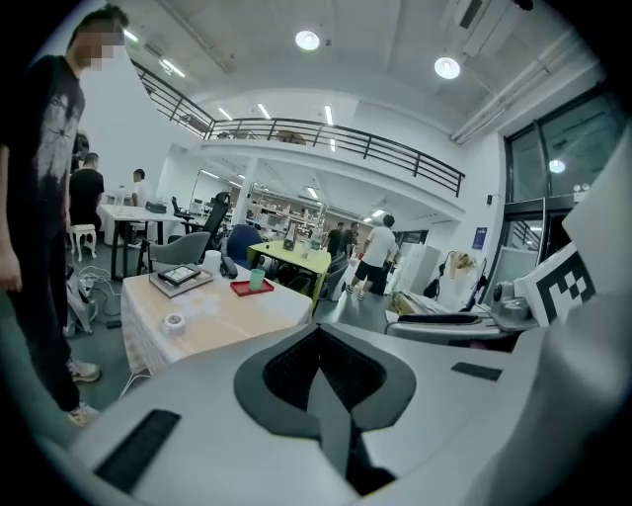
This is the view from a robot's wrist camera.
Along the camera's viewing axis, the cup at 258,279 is 63.8cm out.
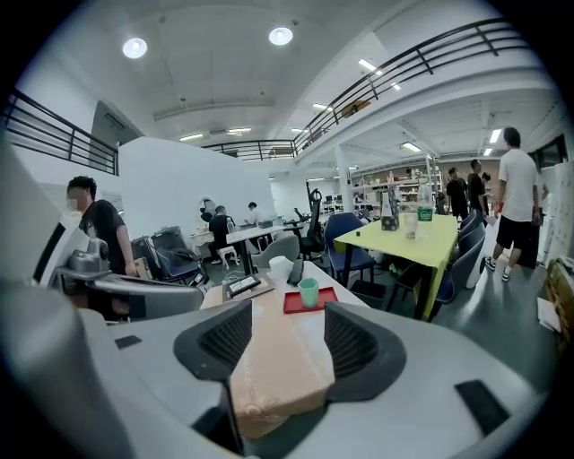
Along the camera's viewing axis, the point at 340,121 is 293.1cm out.
